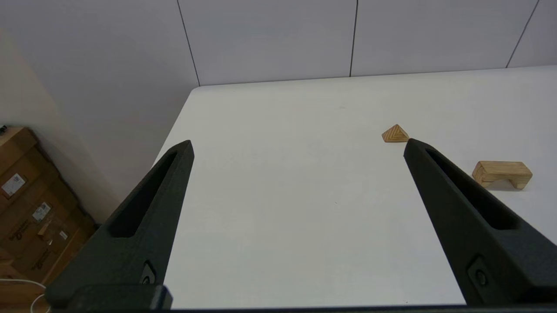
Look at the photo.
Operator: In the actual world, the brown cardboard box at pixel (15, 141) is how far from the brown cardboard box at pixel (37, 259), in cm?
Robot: 41.0
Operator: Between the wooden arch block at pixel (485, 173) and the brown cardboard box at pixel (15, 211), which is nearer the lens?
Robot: wooden arch block
